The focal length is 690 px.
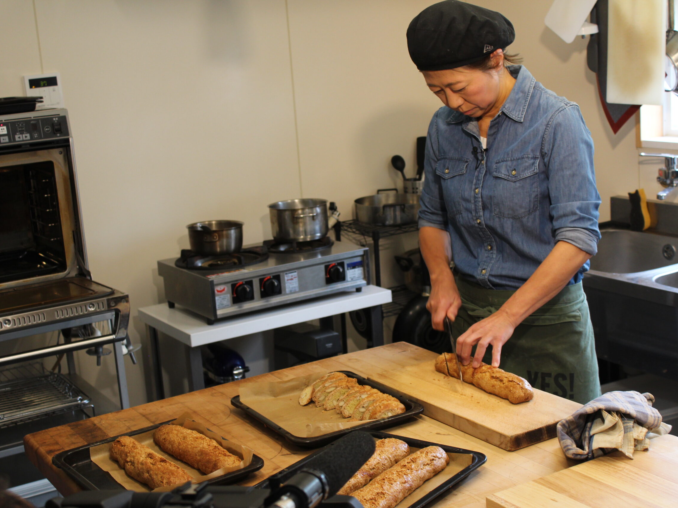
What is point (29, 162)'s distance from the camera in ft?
7.20

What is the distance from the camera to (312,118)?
3324 millimetres

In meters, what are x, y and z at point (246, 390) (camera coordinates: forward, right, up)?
(1.49, -0.20, -0.30)

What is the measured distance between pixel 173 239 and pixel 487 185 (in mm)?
1748

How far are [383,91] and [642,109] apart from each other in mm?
1251

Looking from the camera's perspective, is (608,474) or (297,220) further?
(297,220)

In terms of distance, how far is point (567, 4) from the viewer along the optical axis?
283cm

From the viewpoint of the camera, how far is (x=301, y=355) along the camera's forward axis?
2.86 meters

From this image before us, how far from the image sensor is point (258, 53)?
10.3 ft

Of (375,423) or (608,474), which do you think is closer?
(608,474)

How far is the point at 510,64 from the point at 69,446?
4.39 ft

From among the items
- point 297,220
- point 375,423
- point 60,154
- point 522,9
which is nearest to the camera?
point 375,423

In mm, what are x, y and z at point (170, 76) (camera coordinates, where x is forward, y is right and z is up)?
(2941, -721, 762)

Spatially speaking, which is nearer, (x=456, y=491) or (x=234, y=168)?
(x=456, y=491)

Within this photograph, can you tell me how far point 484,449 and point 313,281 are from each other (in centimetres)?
153

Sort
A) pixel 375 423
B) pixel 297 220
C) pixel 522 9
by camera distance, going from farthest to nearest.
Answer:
pixel 522 9 → pixel 297 220 → pixel 375 423

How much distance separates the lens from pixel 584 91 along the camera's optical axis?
3069 millimetres

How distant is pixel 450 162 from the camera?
1.76 metres

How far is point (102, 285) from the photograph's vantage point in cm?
225

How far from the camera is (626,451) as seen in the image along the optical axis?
1101 mm

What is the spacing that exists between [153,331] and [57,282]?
58 cm

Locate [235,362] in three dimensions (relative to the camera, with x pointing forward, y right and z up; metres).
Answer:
(2.71, -0.41, -0.43)

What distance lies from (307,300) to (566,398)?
1303 mm
